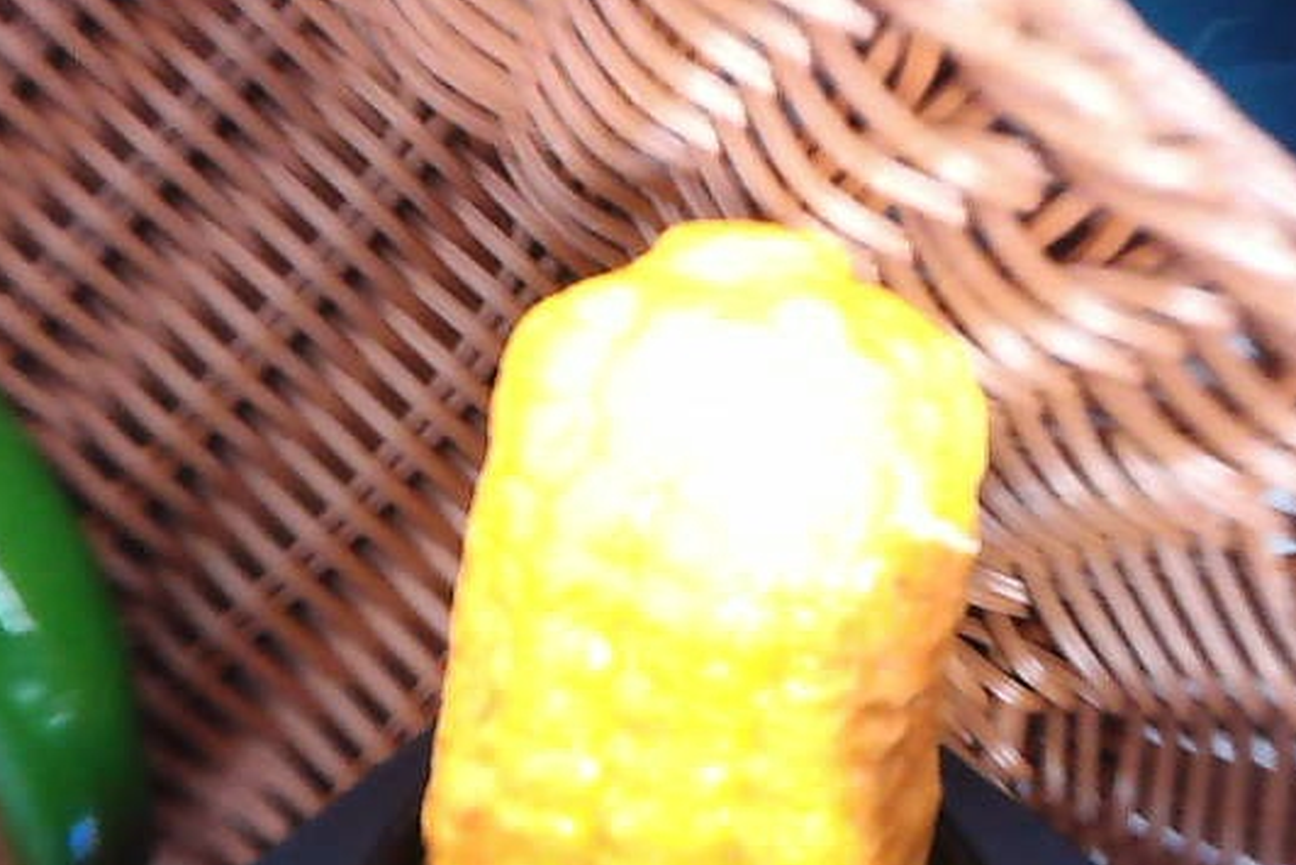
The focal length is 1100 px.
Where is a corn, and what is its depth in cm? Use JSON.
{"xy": [680, 805], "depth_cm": 7.4}
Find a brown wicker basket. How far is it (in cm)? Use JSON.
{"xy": [242, 159], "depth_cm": 13.8}
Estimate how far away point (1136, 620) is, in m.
0.13
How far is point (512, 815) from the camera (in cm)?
7.7
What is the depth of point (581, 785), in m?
0.07
